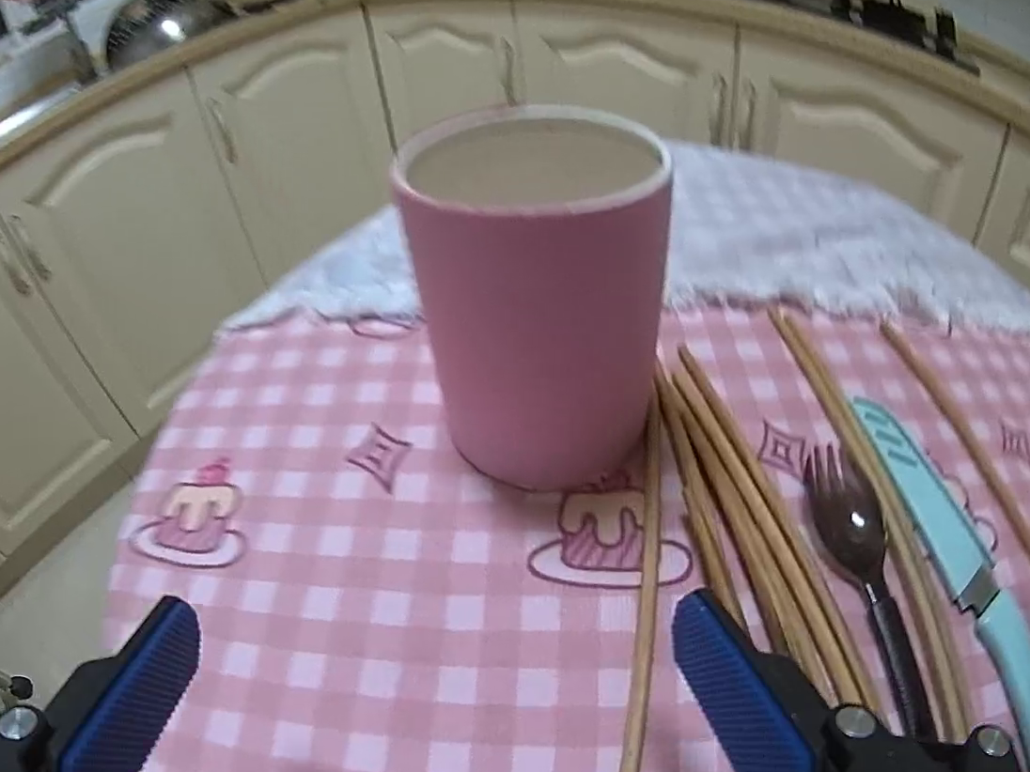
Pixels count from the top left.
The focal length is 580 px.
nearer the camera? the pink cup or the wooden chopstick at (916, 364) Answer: The pink cup.
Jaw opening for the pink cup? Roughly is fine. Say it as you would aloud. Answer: Seven centimetres.
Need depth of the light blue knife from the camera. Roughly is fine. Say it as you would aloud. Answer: Seventeen centimetres.
